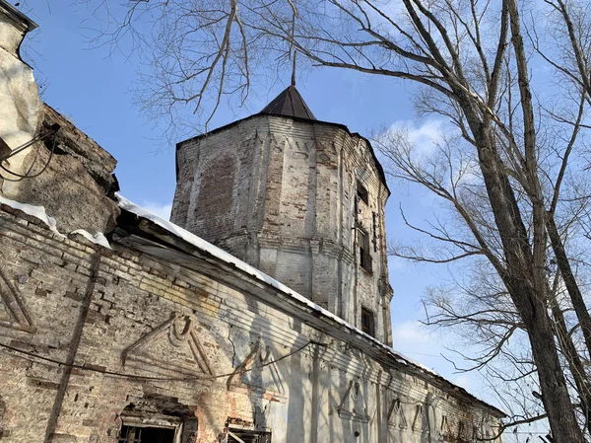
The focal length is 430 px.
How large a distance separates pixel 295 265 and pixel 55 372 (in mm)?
9023

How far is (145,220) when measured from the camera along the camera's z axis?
4.73 meters

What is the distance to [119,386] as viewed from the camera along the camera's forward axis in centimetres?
452

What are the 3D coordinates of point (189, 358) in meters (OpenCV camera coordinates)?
(-1.32, 1.71, 5.42)

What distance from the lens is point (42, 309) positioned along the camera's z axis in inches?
158

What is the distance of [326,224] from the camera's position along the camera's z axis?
13508 millimetres

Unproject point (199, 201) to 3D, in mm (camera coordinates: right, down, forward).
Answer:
(-3189, -654, 14391)

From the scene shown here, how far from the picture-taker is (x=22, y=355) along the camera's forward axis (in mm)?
3773

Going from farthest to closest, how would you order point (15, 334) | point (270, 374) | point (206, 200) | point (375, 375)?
point (206, 200) > point (375, 375) > point (270, 374) > point (15, 334)

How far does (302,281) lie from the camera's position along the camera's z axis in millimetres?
12555

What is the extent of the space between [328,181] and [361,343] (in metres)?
6.72

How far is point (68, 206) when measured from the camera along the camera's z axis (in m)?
4.49

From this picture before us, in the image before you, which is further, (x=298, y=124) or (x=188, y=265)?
(x=298, y=124)

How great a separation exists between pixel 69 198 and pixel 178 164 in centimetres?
1173

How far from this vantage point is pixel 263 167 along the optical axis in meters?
14.0

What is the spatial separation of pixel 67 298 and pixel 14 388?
87 cm

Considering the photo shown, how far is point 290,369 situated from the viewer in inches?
283

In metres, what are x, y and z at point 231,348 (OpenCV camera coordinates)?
(-0.89, 1.78, 6.06)

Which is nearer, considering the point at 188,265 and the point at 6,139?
the point at 6,139

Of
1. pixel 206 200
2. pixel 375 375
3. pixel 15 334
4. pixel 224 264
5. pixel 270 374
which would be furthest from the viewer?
pixel 206 200

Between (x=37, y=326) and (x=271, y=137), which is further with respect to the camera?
(x=271, y=137)

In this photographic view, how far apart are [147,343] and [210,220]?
9121mm

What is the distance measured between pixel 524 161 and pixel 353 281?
7.24m
